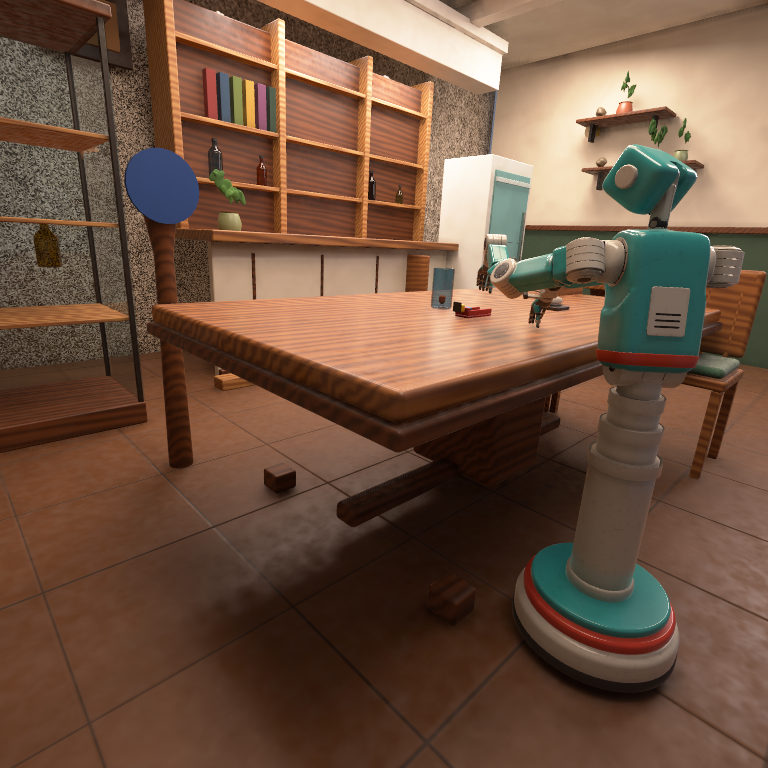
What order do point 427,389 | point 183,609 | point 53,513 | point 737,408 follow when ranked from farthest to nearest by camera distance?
1. point 737,408
2. point 53,513
3. point 183,609
4. point 427,389

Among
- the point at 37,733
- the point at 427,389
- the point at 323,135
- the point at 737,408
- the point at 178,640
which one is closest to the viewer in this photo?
the point at 427,389

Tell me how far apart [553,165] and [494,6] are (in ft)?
6.507

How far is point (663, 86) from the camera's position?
187.52 inches

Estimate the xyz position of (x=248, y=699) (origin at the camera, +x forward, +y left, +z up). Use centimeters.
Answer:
(104.3, 30.3, -70.6)

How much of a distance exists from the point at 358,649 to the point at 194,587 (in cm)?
52.8

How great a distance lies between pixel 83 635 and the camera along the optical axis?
118.5cm

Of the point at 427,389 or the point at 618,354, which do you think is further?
the point at 618,354

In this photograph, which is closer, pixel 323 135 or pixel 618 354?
pixel 618 354

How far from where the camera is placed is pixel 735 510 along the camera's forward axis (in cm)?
193.3

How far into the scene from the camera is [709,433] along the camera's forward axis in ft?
6.947

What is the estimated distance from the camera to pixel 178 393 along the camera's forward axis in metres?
1.963

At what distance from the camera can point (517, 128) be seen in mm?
5945

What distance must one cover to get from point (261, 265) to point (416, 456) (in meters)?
1.914

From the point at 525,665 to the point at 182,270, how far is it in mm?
3945

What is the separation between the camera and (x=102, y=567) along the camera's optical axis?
1427 millimetres

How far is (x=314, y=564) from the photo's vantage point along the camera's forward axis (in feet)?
4.877

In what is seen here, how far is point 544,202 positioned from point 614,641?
227.40 inches

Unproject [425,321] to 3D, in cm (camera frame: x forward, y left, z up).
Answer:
(147.5, -13.1, 19.8)

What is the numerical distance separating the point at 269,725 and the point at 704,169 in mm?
5765

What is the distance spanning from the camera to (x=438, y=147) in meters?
5.814

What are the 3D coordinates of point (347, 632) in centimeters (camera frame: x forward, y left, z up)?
(123.5, 9.7, -65.9)

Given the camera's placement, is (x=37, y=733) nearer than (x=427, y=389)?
No
